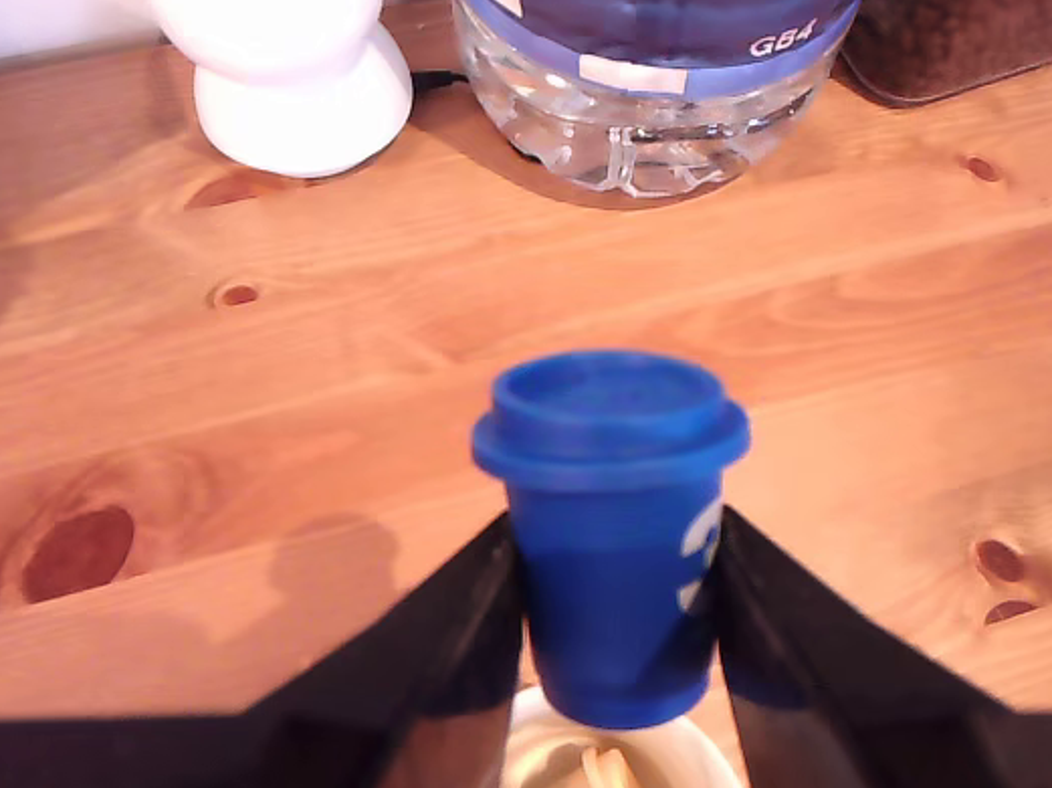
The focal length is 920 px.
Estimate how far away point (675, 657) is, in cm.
11.1
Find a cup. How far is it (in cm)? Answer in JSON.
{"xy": [608, 447], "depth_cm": 9.8}
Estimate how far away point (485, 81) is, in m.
0.351
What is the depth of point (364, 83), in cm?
35.3
